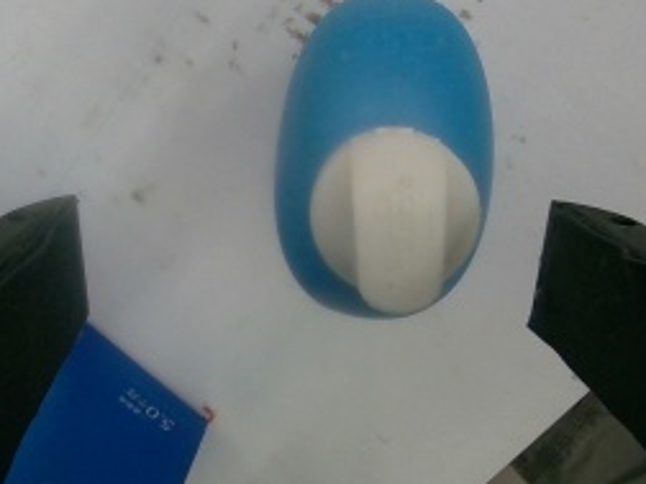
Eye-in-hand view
**Question:** Can you tell how far the white cap seen at [398, 216] is from the camera? Answer in centimeters.
**Answer:** It's roughly 10.1 cm from the lens.

**Question:** How far is the oval blue shoulder seen at [388, 70] located from the white cap seen at [398, 216]? Answer in centimeters.
**Answer:** The distance is about 3.9 cm.

**Question:** Depth of the oval blue shoulder seen at [388, 70] from the viewer? Answer in centimeters.
**Answer:** The oval blue shoulder seen at [388, 70] sits about 12.4 cm away.

**Question:** is the white cap seen at [398, 216] thinner than 6 cm across
Reply YES or NO.
**Answer:** YES.

